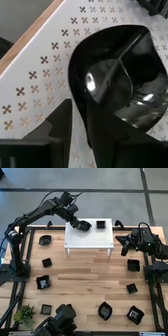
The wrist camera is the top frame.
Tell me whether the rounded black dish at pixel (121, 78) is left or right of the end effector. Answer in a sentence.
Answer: The rounded black dish at pixel (121, 78) lies to the gripper's right.
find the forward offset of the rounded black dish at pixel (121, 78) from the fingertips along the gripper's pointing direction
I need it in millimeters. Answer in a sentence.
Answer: For the fingertips to be even with the rounded black dish at pixel (121, 78), the arm must advance 40 millimeters.
